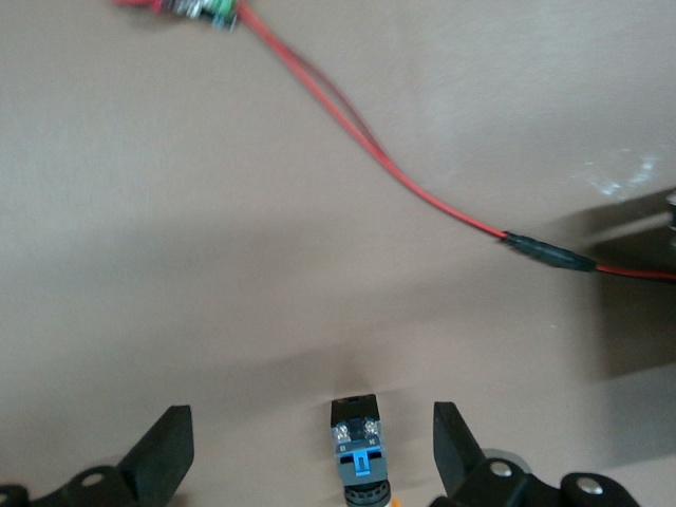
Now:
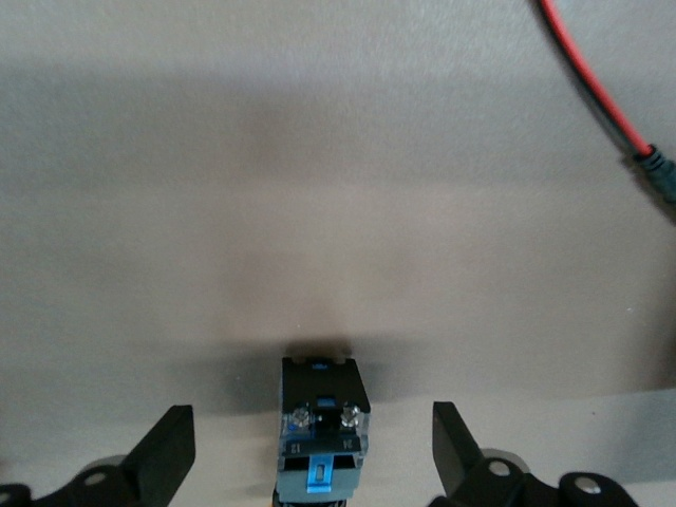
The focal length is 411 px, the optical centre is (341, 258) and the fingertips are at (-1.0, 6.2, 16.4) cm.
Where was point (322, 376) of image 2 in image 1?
[354, 406]
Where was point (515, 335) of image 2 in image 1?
[480, 358]
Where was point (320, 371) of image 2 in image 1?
[354, 403]
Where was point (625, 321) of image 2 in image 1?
[555, 335]
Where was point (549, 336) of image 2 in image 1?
[504, 354]
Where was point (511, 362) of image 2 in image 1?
[485, 378]
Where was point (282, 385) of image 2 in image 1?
[331, 414]
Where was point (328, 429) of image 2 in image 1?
[357, 432]
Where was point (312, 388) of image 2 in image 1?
[347, 413]
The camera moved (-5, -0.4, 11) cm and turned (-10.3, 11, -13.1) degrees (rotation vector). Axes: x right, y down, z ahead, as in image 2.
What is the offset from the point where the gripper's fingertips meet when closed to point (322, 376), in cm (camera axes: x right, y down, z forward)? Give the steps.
Match in image 1: (354, 406)
Lens distortion: small
With the camera's turn undone = (354, 406) rotated by (10.3, -11, 13.1) degrees = (251, 319)
Shift in x = 251 - 322 = -71 px
Pixels from centre = 251 - 341 = -90 px
Depth = (focal length × move right - pixels from centre × move ahead) / shift = (411 × (-5) - (-90) × 11) / (-71) = (-2055 - (-990)) / (-71) = -1065 / (-71) = 15.0 cm
Right of the camera = (x - centre x) × depth / focal length = (322 - 341) × 15.0 / 411 = -0.7 cm
Down from the camera = (y - centre y) × depth / focal length = (376 - 258) × 15.0 / 411 = 4.3 cm
Offset = (right, down, depth) - fingertips = (-0.7, 4.3, 15.0) - (-1.0, 6.2, 16.4) = (0.3, -1.9, -1.4) cm
If I closed now, would that point be between the fingertips? no
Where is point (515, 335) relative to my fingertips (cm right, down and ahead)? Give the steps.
Match in image 1: (480, 358)
Lens distortion: small
With the camera's turn undone = (480, 358) rotated by (10.3, -11, 13.1) degrees = (378, 298)
Shift in x = 378 - 515 = -137 px
Pixels from centre = 378 - 341 = 37 px
Depth = (focal length × move right - pixels from centre × move ahead) / shift = (411 × (-5) - 37 × 11) / (-137) = (-2055 - 407) / (-137) = -2462 / (-137) = 18.0 cm
Right of the camera = (x - centre x) × depth / focal length = (515 - 341) × 18.0 / 411 = 7.6 cm
Down from the camera = (y - centre y) × depth / focal length = (335 - 258) × 18.0 / 411 = 3.4 cm
Offset = (right, down, depth) - fingertips = (7.6, 3.4, 18.0) - (-1.0, 6.2, 16.4) = (8.6, -2.8, 1.6) cm
If I closed now, would that point be between the fingertips? no
